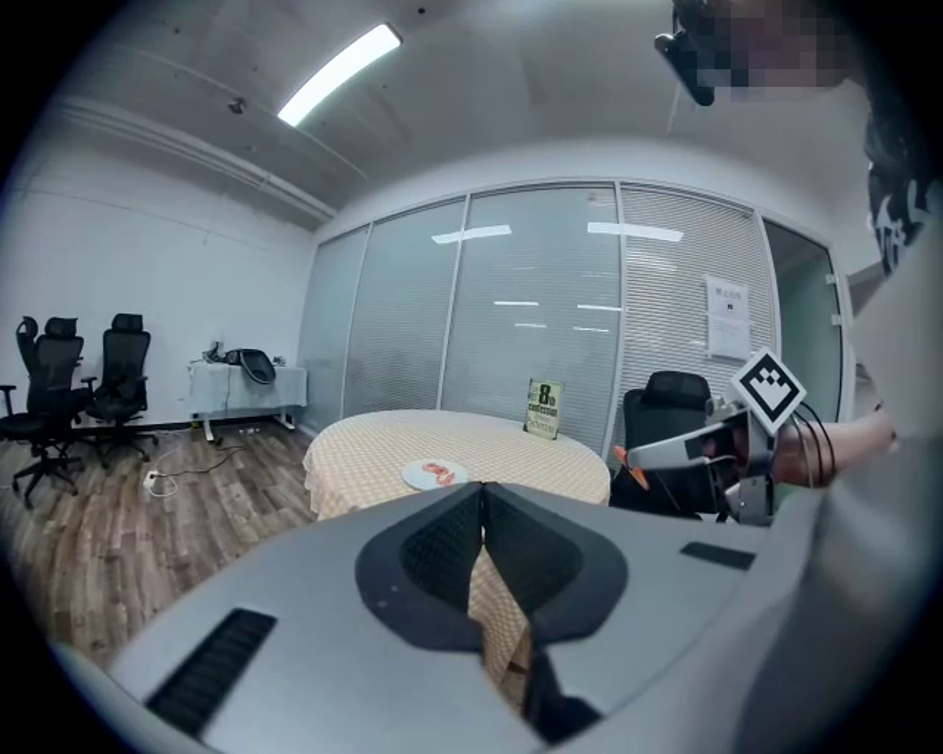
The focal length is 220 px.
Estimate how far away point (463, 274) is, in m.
1.51
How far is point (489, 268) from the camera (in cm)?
142.9
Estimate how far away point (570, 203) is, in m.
1.21
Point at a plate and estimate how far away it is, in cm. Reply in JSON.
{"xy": [435, 474], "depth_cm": 49.1}
